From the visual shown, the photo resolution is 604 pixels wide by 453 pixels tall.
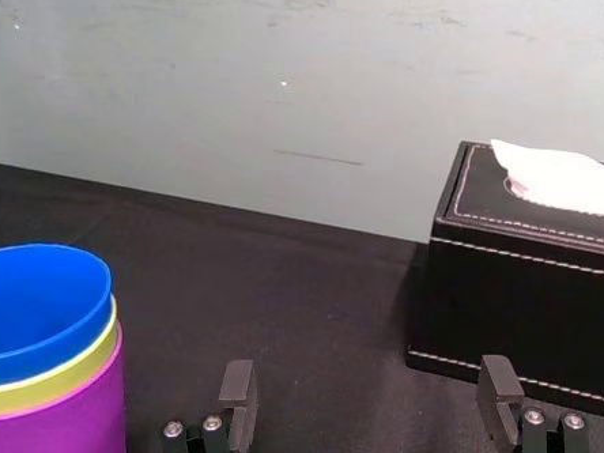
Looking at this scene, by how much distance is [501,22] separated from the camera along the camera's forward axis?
0.566 metres

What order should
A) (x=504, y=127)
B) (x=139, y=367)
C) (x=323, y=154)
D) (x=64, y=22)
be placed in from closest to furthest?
(x=139, y=367) < (x=504, y=127) < (x=323, y=154) < (x=64, y=22)

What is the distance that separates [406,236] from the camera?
71.7cm

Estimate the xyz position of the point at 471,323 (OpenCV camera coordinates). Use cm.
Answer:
(8.8, 5.0, 27.0)

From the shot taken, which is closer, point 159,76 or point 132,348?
point 132,348

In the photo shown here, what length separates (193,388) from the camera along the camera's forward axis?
0.281 metres

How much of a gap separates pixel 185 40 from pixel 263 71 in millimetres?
109

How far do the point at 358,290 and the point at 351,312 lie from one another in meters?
0.026

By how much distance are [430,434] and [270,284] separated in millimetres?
153

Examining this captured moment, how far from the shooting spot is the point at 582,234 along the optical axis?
0.244m

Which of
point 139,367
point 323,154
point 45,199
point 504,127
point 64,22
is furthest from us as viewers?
point 64,22

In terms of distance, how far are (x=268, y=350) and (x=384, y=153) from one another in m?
0.418

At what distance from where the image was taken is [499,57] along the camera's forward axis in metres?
0.581

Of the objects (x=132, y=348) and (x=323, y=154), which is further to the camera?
(x=323, y=154)

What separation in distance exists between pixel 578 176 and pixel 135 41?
61.9cm

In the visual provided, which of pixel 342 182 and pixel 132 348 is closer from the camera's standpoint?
pixel 132 348

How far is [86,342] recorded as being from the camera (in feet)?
0.551

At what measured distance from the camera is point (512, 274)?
0.249m

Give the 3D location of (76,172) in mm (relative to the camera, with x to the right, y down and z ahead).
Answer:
(-354, -85, 871)

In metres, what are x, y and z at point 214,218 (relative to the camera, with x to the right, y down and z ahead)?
(-0.071, -0.006, 0.446)

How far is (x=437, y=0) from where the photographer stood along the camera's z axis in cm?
58.0

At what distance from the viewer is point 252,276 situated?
37.4 centimetres

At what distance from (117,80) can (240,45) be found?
0.651ft
